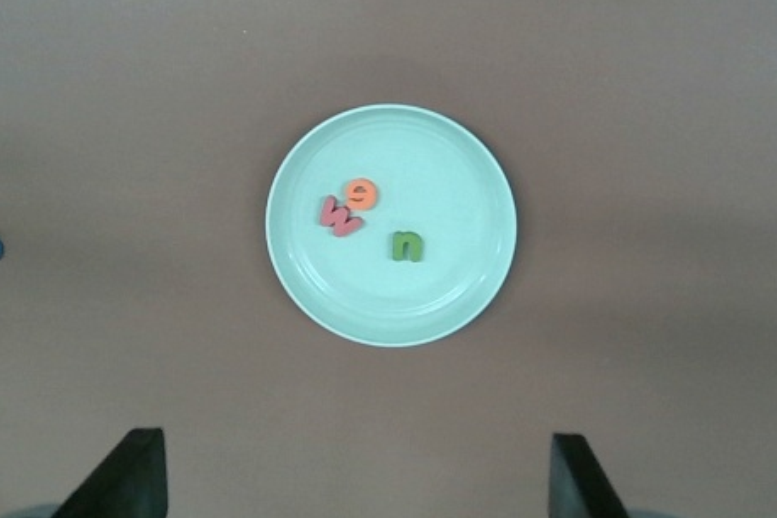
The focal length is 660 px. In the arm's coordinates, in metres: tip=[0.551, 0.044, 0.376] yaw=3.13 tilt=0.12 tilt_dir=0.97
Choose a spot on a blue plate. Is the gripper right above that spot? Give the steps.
Blue plate: at (442, 185)
Spot straight below the gripper: (418, 185)
Gap right in the picture ≈ 0.019 m
Gap up in the picture ≈ 0.001 m
Picture right, in the arm's axes = (cos(yaw), sin(yaw)) = (cos(3.13), sin(3.13)) = (-1.000, 0.012)
Picture up, in the arm's axes = (-sin(yaw), cos(yaw)) = (-0.012, -1.000)
Move = gap right · picture right + gap up · picture up = 0.019 · (-1.000, 0.012) + 0.001 · (-0.012, -1.000) = (-0.019, -0.001) m
Goal = tip + move = (0.551, 0.044) + (-0.019, -0.001) = (0.532, 0.043) m
Distance to move = √((-0.019)² + (-0.001)²) = 0.019 m
Lined up (within 0.02 m)? 0.019 < 0.02, so yes
